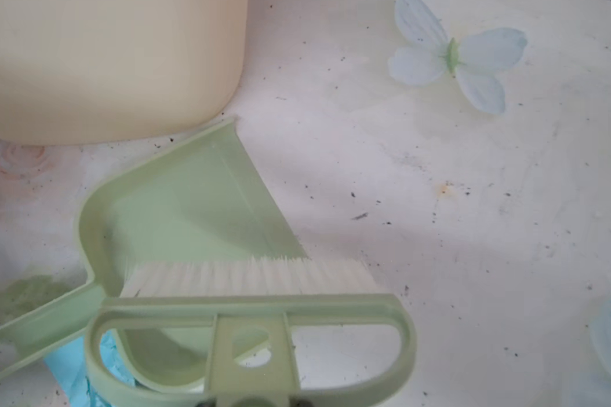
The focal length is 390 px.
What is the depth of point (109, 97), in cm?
20.5
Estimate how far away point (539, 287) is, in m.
0.237
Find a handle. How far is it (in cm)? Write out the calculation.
Position in the image: (53, 325)
Edges: (12, 321), (34, 361)
Size in pixels = √((34 − 12)² + (361 − 321)²) = 46 px
True size ≈ 2.5 cm
Distance from the camera = focal length × true size / size in pixels = 390 × 2.5 / 46 = 21.2 cm
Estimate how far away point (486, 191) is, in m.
0.256
